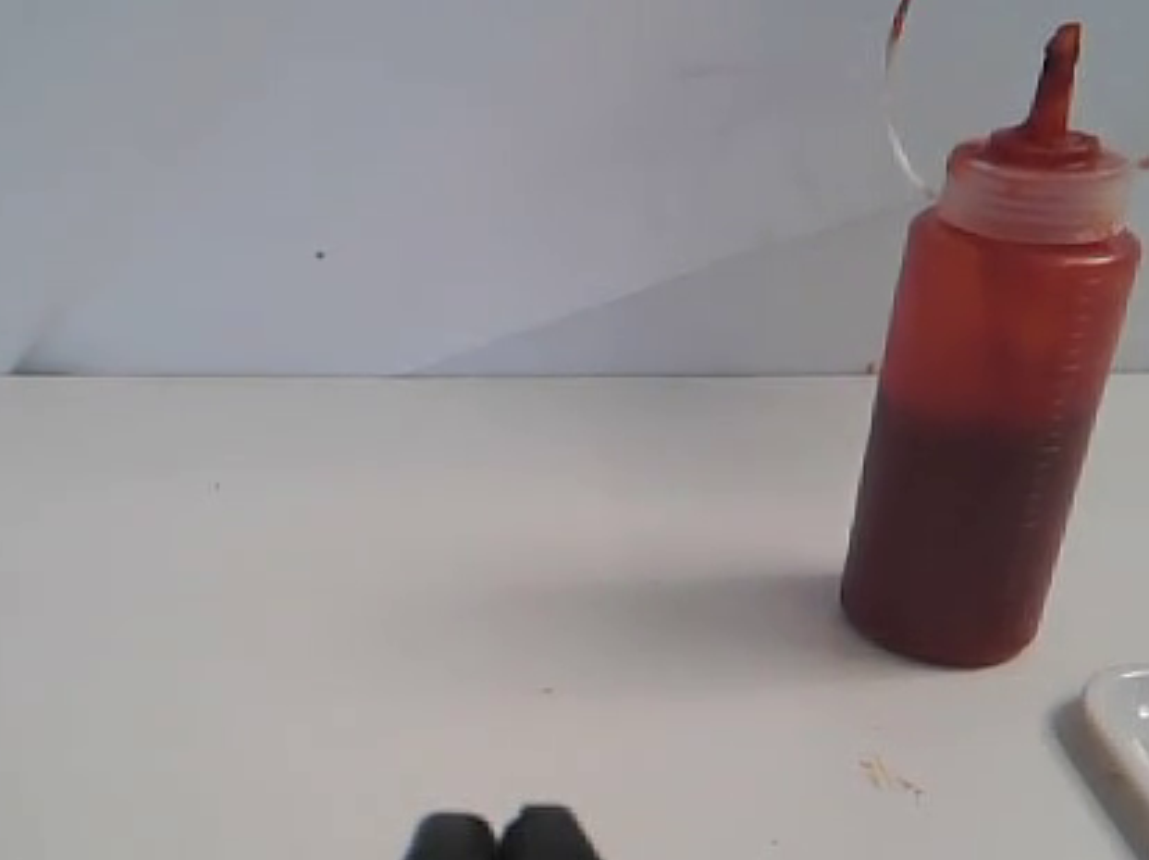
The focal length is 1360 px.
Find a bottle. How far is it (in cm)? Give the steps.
Position in the image: (1022, 259)
Edge pixels: (895, 315), (1109, 373)
Size in pixels = √((1109 - 895)² + (373 - 315)²) = 222 px
Physical size ≈ 6.9 cm
Depth = focal length × physical size / size in pixels = 1360 × 6.9 / 222 = 42.3 cm
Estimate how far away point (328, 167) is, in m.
0.618
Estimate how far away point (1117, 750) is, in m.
0.431
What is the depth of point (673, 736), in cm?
44.3
